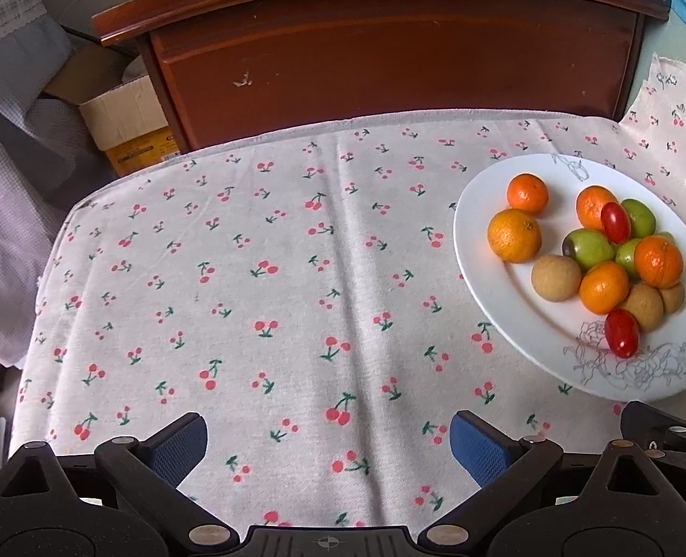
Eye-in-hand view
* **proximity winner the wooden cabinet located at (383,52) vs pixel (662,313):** Pixel (662,313)
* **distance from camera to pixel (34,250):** 40.1 cm
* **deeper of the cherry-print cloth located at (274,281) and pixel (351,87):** Pixel (351,87)
